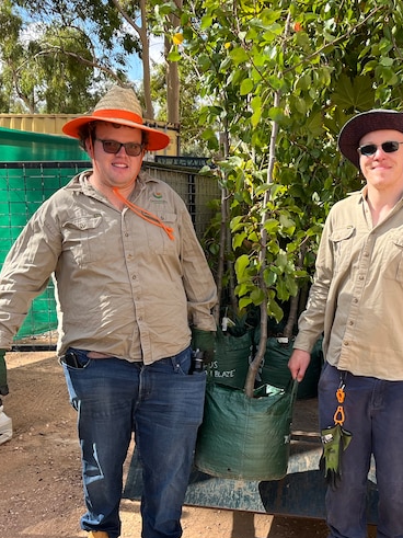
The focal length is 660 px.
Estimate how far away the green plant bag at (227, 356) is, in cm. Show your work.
Edge pixels: (248, 330), (235, 389)
Actual size ≈ 34.5 cm
Apparent size = √((248 - 235)² + (389 - 330)²) = 60 px
Distance = focal length × actual size / apparent size = 660 × 34.5 / 60 = 379.5 cm
